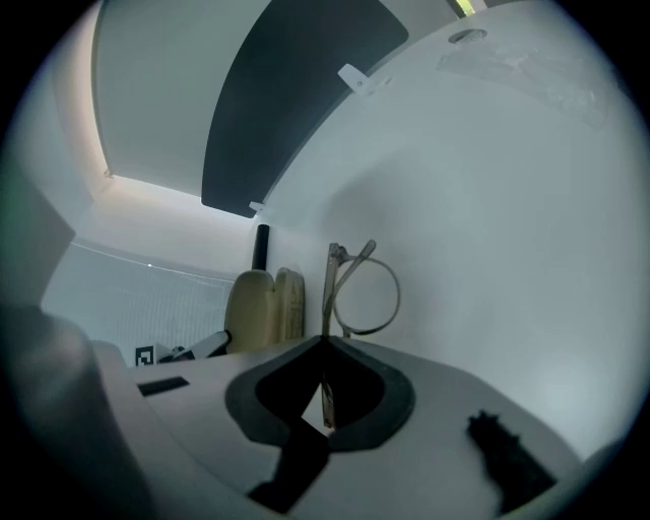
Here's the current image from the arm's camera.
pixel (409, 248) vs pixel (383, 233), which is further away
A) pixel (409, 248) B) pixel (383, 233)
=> B)
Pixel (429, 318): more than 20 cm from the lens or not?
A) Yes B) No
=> B)
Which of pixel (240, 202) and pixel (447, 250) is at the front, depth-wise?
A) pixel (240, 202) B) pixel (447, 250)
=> B)
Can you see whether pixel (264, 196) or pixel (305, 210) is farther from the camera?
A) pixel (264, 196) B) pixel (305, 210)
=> A)
